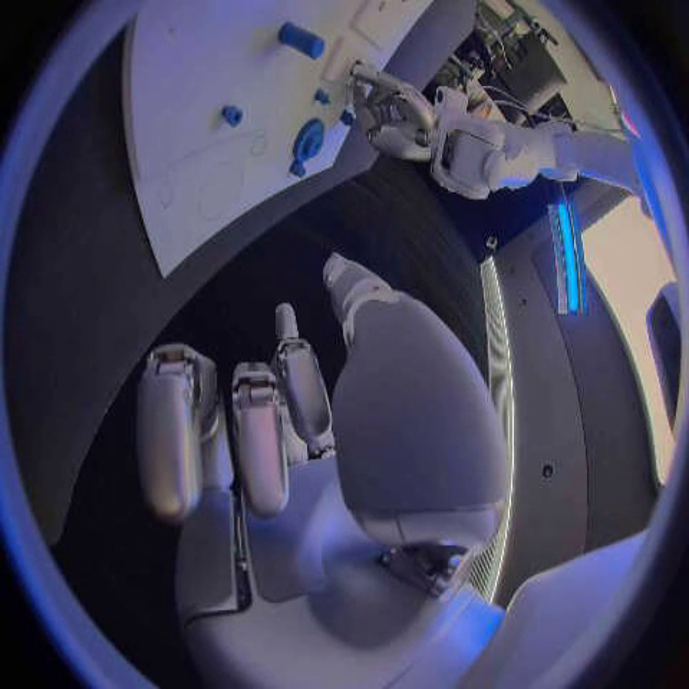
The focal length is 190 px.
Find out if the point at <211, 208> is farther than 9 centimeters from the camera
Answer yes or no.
yes

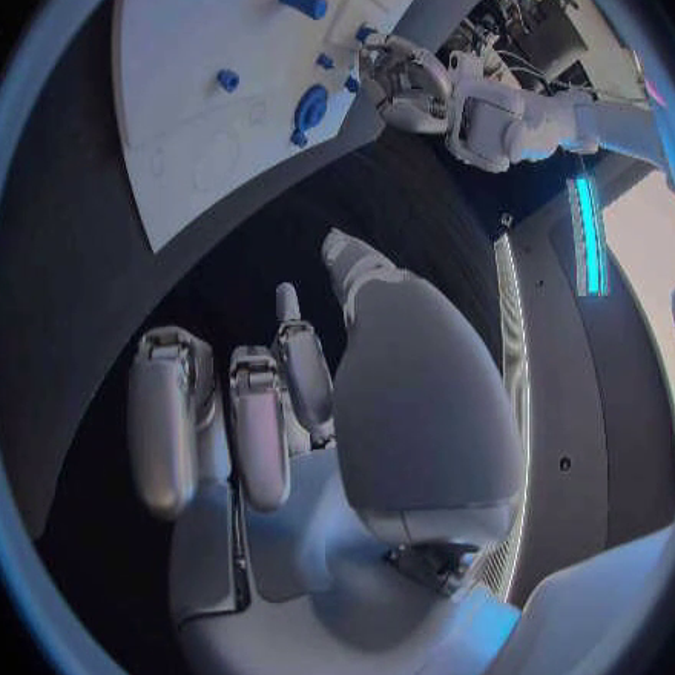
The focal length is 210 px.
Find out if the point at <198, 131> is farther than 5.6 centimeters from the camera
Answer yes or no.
yes

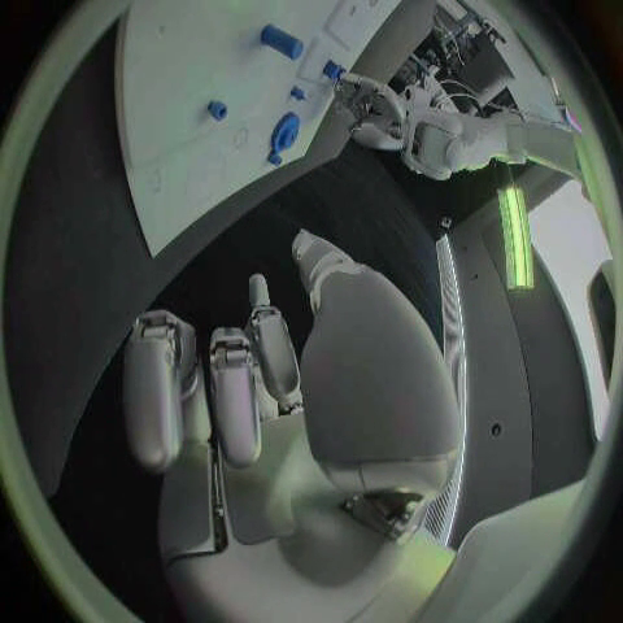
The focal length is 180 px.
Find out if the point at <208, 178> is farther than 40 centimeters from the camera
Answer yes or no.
no

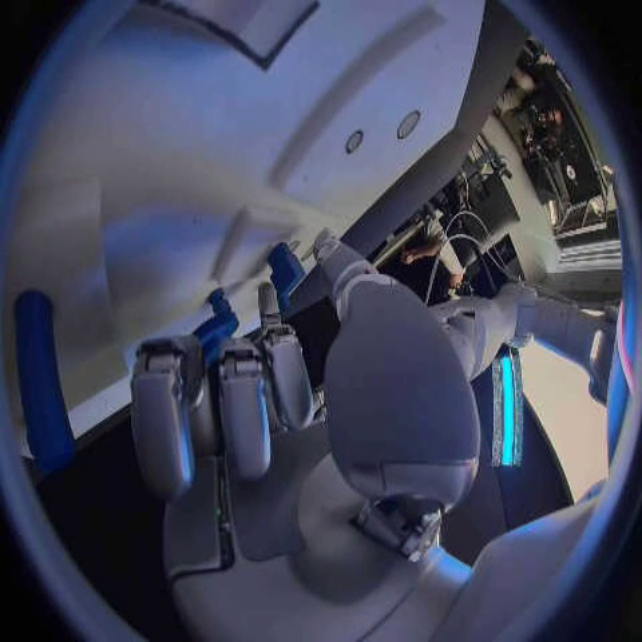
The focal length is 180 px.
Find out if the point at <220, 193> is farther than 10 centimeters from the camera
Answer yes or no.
no

